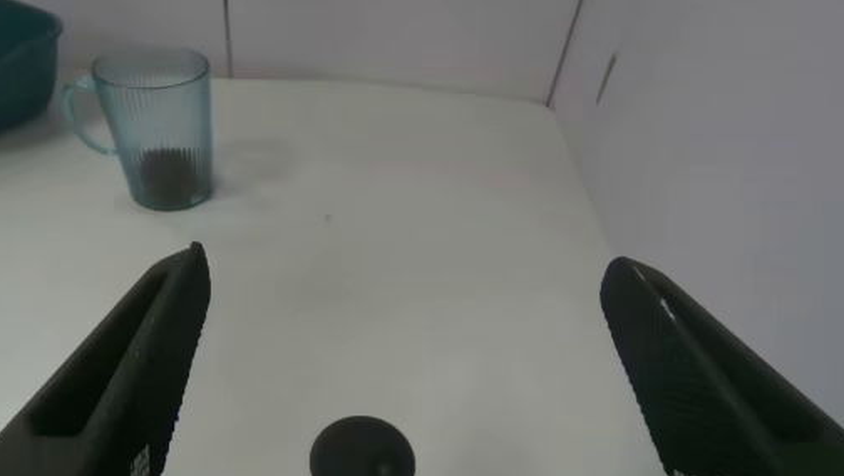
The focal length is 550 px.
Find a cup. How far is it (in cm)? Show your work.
Pixel: (164, 163)
Opposite edges: (134, 51), (140, 204)
Span in the image = √((140 − 134)² + (204 − 51)²) = 153 px
Real span ≈ 12.0 cm
Depth = focal length × real span ÷ span in the image = 550 × 12.0 ÷ 153 = 43.1 cm
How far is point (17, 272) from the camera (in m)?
0.384
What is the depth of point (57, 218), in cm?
43.2
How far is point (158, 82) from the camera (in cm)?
44.7
